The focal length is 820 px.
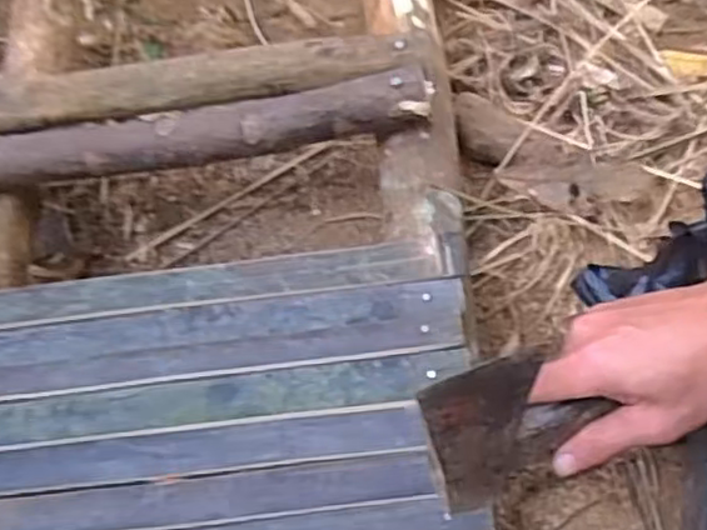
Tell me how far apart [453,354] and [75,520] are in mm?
271

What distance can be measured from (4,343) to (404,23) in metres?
0.42

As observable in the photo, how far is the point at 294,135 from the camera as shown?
2.176ft

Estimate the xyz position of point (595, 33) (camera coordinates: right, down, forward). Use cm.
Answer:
(24.7, -23.7, 81.5)

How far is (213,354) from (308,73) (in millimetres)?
241

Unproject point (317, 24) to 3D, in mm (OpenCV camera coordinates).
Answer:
(-40, -273, 935)

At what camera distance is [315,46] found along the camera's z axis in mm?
675

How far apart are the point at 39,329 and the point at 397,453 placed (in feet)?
0.94

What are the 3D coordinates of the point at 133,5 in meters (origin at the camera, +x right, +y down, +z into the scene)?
(-0.250, -0.299, 0.970)

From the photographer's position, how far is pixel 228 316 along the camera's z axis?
2.016 ft

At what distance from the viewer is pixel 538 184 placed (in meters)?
0.71

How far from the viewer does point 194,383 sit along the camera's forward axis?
0.59 m

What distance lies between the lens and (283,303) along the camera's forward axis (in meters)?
0.61

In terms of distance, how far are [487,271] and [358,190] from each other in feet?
0.52

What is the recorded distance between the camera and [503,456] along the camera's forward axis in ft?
1.43

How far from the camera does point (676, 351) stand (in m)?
0.41

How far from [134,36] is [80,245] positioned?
0.28 meters

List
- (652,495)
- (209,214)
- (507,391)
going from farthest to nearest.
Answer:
(209,214), (652,495), (507,391)

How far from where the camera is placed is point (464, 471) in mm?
423

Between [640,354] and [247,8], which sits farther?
[247,8]

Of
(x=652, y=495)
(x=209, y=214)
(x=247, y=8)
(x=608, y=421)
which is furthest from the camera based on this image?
(x=247, y=8)

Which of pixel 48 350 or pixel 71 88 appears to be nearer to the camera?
pixel 48 350

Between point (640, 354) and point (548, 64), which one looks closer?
point (640, 354)
